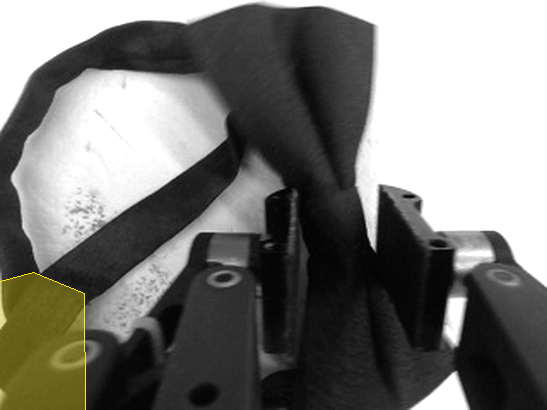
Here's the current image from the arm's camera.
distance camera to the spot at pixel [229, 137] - 0.112 meters
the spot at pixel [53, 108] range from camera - 0.110 meters
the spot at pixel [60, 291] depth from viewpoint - 0.087 meters
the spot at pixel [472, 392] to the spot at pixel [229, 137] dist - 0.087 meters
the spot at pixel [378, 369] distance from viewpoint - 0.093 meters
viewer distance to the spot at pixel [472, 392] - 0.063 meters
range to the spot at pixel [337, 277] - 0.092 meters
